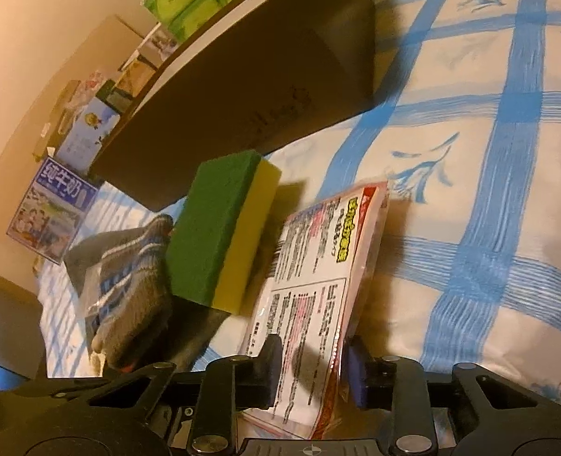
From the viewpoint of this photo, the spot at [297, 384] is 0.14 meters away.
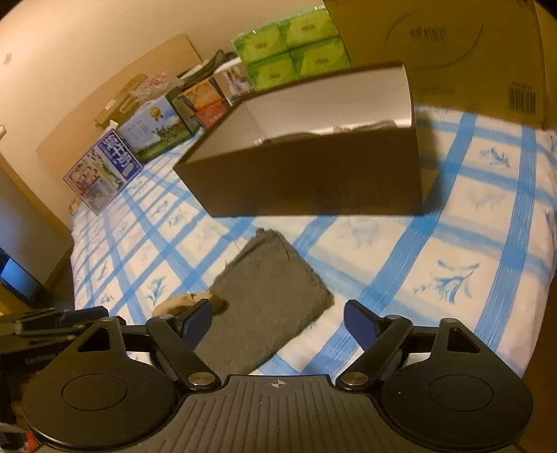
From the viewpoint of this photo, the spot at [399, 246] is 0.26 meters away.
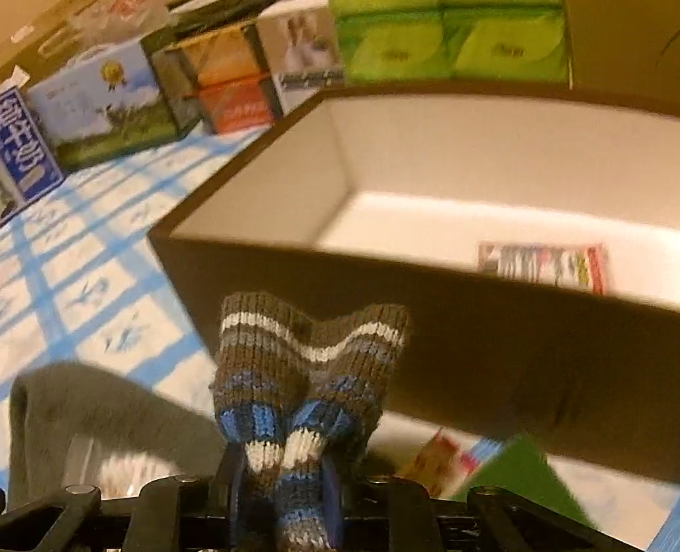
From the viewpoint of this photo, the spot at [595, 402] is 0.20 meters away.
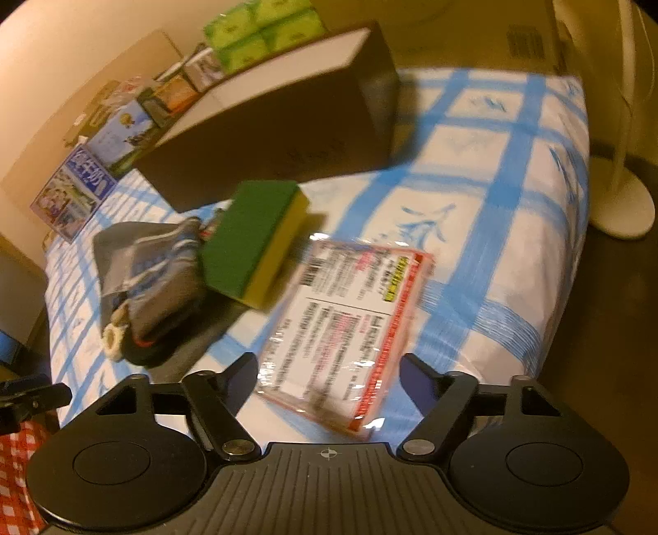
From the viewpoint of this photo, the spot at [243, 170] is 0.34 meters away.
